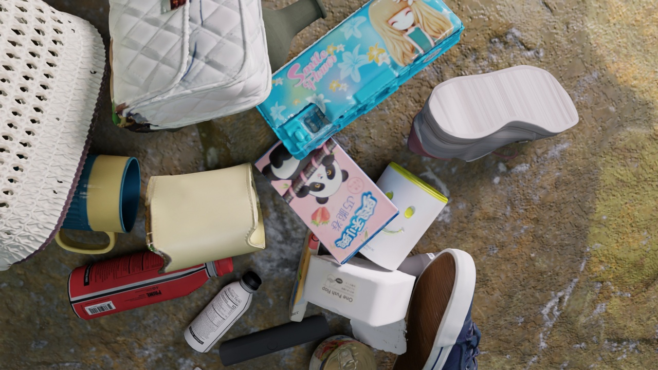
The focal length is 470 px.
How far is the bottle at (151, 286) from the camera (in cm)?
55.1
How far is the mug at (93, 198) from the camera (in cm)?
50.3
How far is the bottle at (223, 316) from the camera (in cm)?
59.1
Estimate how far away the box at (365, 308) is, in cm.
58.7
